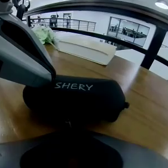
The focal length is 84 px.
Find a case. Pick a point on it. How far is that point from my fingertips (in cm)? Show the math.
Where the fingertips would meet: pixel (71, 128), depth ≈ 10.7 cm
Case: pixel (78, 99), depth ≈ 10.9 cm
Ahead = object depth - fingertip depth = 10.9 - 10.7 = 0.2 cm
Right of the fingertips ≈ 1.0 cm
Down from the fingertips ≈ -4.0 cm
Total distance = sqrt(ahead^2 + right^2 + down^2) = sqrt(0.2^2 + 1.0^2 + (-4.0)^2) = 4.1 cm
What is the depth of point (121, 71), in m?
0.261
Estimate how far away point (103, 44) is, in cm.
32.4
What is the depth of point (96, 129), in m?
0.119
